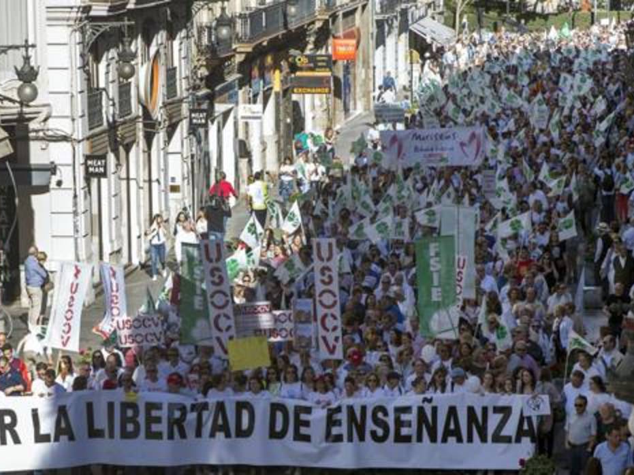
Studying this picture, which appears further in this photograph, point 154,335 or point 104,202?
point 104,202

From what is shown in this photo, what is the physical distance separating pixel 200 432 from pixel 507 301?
17.6ft

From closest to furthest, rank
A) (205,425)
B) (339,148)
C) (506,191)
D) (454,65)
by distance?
1. (205,425)
2. (506,191)
3. (339,148)
4. (454,65)

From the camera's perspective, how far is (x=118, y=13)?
35157 millimetres

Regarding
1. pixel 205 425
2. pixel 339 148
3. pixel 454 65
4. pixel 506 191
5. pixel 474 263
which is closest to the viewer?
pixel 205 425

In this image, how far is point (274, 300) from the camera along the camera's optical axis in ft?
80.4

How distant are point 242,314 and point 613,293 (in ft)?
17.1

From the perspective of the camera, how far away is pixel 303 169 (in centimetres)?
4262

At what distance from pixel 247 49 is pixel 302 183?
7032mm

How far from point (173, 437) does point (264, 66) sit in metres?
35.0

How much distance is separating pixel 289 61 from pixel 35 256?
27.4 m

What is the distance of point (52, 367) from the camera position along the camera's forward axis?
1949 centimetres

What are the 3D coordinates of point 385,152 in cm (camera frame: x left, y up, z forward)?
(-112, 138, 3439)

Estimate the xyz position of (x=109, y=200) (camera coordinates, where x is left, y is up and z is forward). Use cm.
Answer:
(349, 62, 3547)

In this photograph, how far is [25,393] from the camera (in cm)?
1929

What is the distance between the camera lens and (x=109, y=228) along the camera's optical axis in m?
35.5

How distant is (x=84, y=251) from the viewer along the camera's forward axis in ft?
110

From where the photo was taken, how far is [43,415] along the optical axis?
18.6 meters

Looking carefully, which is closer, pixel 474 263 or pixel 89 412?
pixel 89 412

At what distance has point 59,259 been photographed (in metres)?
33.0

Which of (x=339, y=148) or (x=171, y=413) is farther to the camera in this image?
(x=339, y=148)

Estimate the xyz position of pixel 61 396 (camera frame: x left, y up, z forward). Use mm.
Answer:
(2246, -1399, 18588)

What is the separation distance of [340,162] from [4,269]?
14.7m
